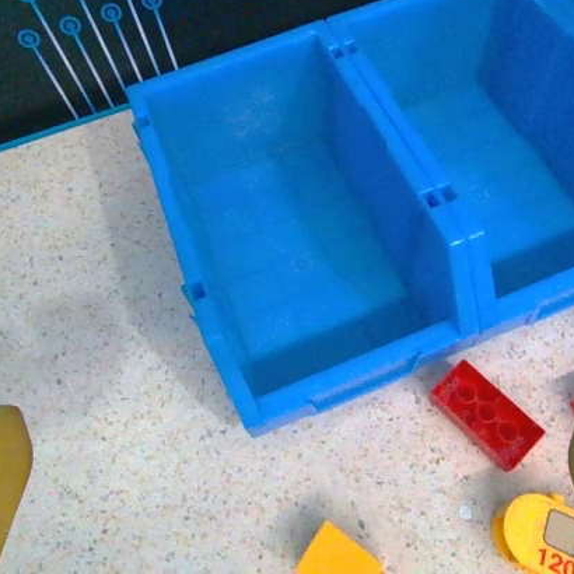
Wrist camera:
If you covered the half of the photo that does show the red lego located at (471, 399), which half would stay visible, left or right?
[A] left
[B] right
A
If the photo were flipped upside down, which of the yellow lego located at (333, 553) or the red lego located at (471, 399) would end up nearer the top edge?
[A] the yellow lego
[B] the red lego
A
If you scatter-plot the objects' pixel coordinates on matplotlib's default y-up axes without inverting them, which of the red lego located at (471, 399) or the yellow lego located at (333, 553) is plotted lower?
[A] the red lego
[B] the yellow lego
A
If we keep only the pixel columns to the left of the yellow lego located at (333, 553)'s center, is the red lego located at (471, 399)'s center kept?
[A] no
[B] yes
A
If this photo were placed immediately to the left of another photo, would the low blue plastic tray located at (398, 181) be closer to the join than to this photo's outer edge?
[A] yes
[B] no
A
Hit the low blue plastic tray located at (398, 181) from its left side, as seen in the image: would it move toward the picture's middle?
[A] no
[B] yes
A
